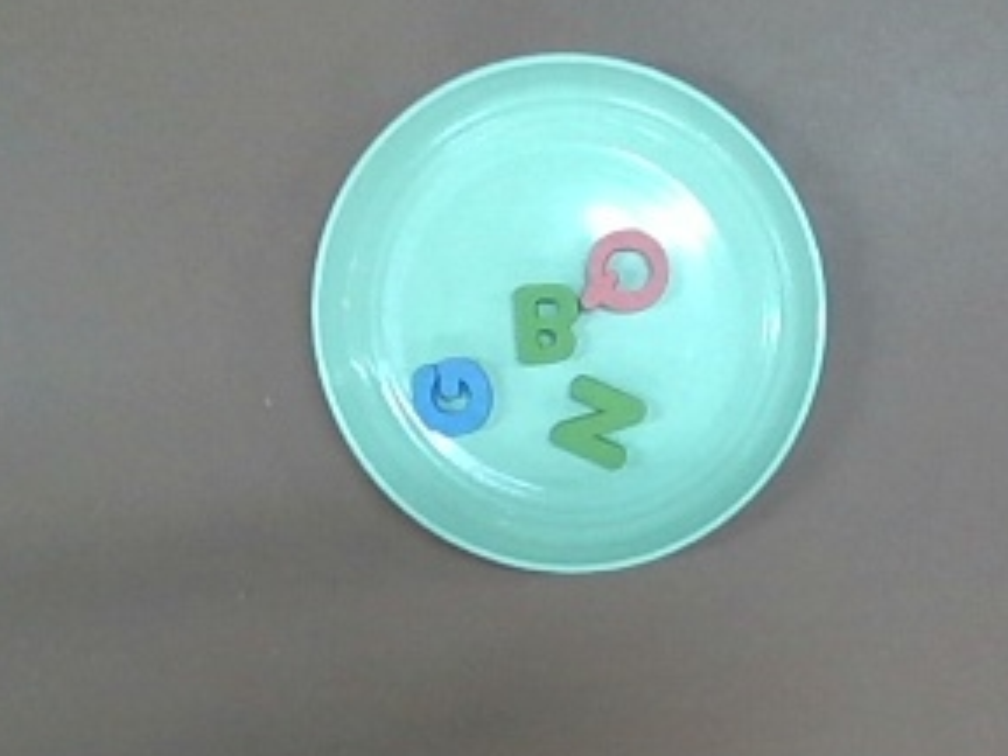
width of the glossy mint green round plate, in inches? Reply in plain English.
The glossy mint green round plate: about 7.8 inches.
